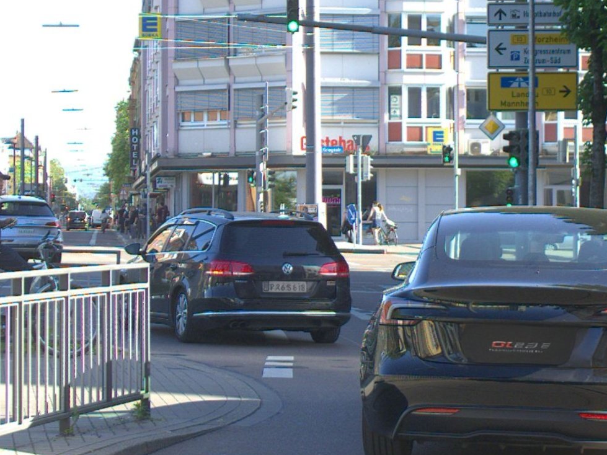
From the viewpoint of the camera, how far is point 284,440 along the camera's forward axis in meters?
13.2

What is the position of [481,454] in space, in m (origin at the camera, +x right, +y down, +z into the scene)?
(0.90, 1.14, 10.78)

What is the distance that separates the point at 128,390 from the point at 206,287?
9.06m

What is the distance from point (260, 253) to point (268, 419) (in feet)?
25.2

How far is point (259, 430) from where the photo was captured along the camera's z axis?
1367 cm

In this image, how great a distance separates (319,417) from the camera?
14.7 meters

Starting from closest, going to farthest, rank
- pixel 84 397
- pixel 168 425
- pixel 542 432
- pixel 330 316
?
pixel 542 432 < pixel 84 397 < pixel 168 425 < pixel 330 316

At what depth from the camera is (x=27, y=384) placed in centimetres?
1156

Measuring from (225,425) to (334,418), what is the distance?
51.0 inches

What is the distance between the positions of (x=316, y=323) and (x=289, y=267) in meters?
0.64

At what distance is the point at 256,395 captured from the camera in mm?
16119

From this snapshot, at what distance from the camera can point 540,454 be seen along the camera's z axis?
1070cm

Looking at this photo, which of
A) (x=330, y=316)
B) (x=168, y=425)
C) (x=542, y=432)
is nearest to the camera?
(x=542, y=432)

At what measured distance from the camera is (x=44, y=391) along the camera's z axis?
11.7 metres

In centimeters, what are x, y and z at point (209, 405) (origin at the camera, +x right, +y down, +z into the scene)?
(-67, 125, 1501)

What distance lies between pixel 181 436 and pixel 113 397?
0.55 m

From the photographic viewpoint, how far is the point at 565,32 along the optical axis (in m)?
45.7

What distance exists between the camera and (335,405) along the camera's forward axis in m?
15.5

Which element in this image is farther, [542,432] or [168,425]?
[168,425]

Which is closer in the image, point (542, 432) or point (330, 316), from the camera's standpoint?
point (542, 432)

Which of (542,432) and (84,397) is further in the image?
(84,397)

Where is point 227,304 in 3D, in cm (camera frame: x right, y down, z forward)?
(-79, 78, 2186)

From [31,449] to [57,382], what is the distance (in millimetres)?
397
